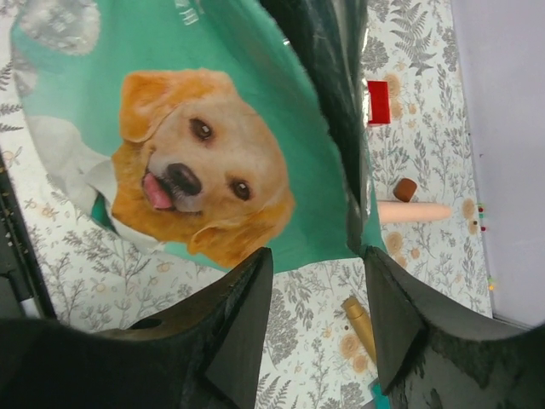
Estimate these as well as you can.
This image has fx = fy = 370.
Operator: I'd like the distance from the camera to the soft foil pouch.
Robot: I'd estimate 193 mm.
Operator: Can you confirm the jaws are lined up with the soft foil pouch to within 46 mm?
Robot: no
